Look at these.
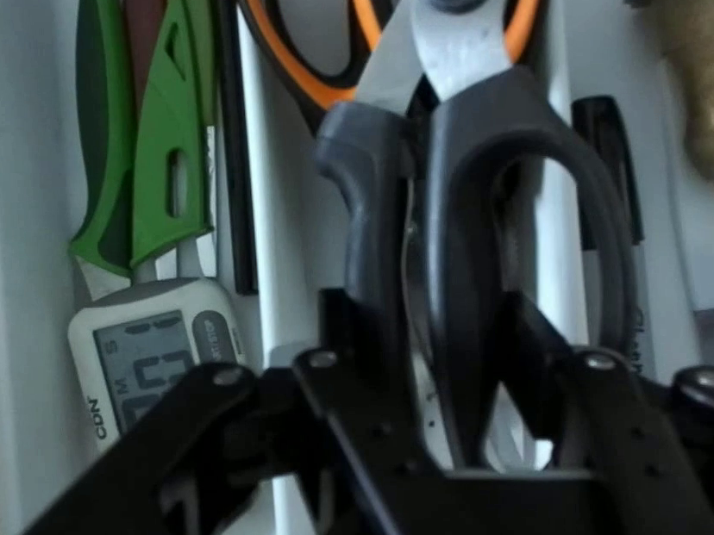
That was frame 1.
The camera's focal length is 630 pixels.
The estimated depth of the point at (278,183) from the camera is 21 cm.
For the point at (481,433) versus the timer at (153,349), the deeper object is the timer at (153,349).
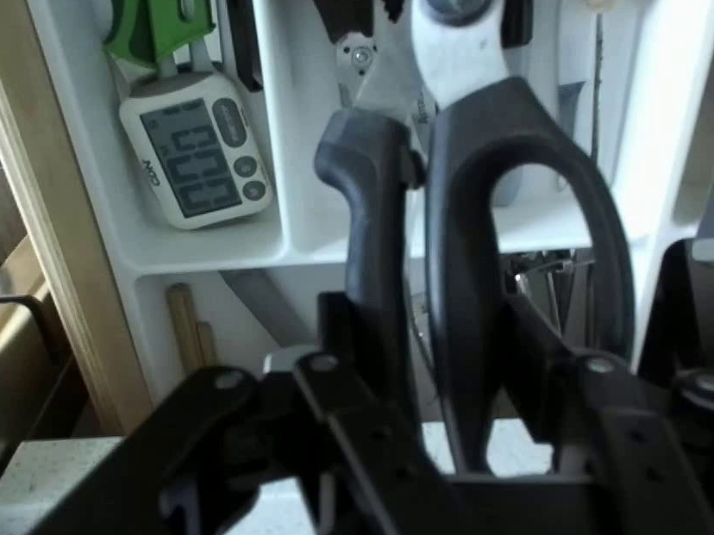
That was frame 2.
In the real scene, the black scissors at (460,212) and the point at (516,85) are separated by 3 cm, point to point.
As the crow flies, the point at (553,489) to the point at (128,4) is 29 cm.
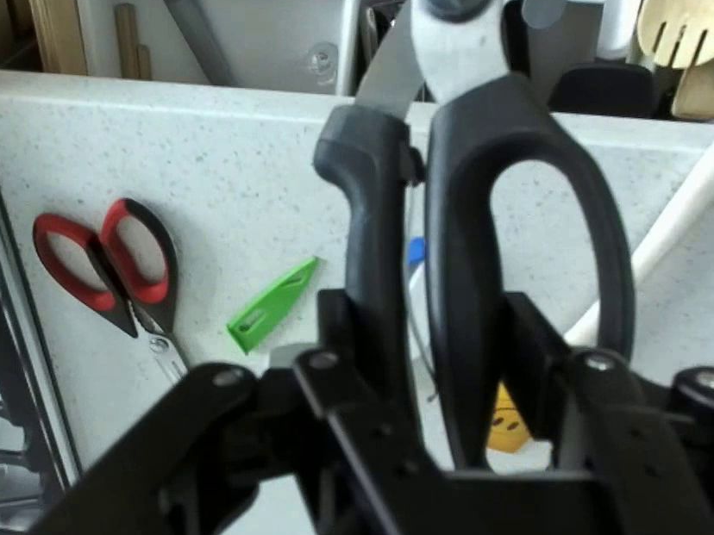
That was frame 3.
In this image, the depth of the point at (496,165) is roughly 16 cm.
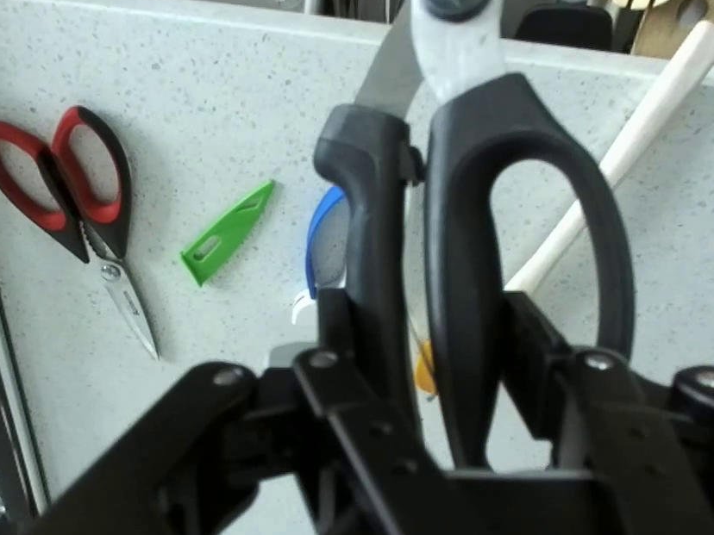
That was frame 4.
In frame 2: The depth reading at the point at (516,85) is 16 cm.
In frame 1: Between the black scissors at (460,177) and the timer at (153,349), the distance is 13 cm.
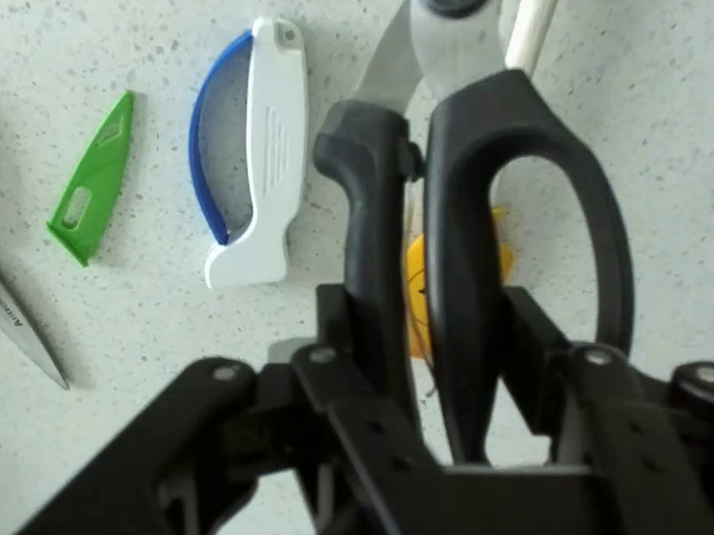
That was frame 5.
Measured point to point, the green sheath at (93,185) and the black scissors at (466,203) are 24 cm apart.
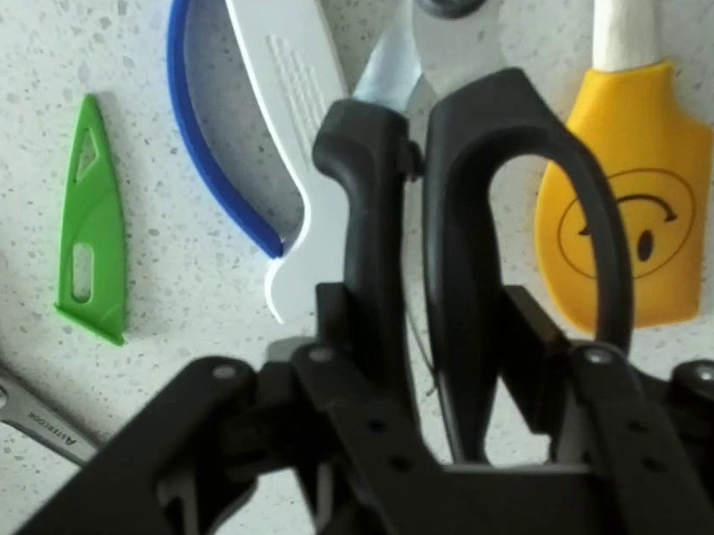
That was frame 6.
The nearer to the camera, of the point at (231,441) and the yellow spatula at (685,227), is the point at (231,441).
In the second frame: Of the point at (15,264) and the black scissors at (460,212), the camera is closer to the black scissors at (460,212).
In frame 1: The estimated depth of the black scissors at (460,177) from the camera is 16 cm.
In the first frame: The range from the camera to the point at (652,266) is 23 cm.
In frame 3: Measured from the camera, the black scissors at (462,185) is 16 cm away.
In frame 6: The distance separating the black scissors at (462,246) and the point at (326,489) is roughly 7 cm.
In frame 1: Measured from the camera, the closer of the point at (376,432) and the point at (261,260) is the point at (376,432).
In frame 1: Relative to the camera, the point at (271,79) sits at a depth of 20 cm.
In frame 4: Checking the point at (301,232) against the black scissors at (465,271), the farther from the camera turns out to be the point at (301,232).
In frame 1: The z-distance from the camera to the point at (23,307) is 21 cm.
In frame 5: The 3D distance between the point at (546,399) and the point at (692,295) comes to 29 cm.
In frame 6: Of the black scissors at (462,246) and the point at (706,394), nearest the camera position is the point at (706,394).
